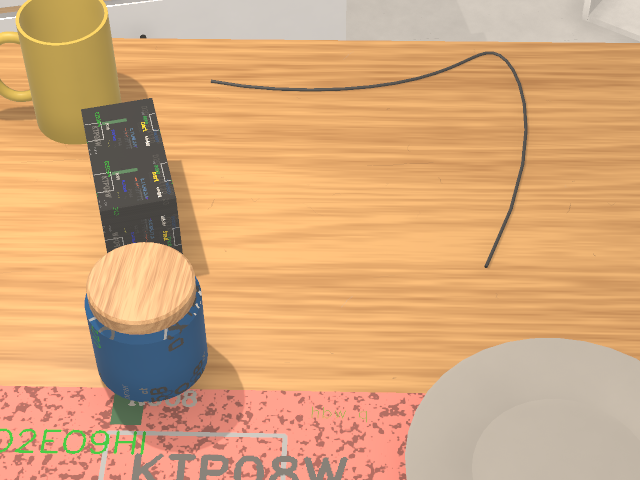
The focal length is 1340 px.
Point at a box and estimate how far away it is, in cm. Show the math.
Position in the image: (131, 175)
Edge pixels: (95, 188), (170, 174)
Span in pixels = sqrt((170 - 95)**2 + (188 - 174)**2) = 76 px
True span ~ 6.1 cm
Distance = focal length * true span / span in pixels = 1340 * 6.1 / 76 = 107.6 cm
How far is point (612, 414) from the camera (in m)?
0.999
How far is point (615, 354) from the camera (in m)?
1.022
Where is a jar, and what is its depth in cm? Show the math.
Position in the image: (146, 322)
Edge pixels: (137, 243), (154, 401)
Span in pixels = sqrt((154 - 137)**2 + (401 - 243)**2) = 159 px
True span ~ 12.0 cm
Distance = focal length * true span / span in pixels = 1340 * 12.0 / 159 = 101.1 cm
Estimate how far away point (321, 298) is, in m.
1.083
